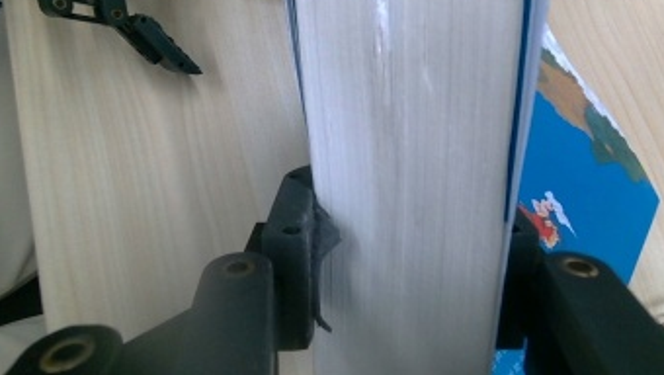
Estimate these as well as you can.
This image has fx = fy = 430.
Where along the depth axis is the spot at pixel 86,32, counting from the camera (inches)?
9.5 inches
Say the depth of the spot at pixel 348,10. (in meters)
0.073 meters
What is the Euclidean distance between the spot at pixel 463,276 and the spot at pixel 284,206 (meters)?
0.037 meters
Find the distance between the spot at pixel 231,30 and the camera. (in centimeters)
25.6 centimeters
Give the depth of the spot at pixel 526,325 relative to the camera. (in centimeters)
8.0 centimeters
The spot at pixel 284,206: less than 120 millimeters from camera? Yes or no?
yes
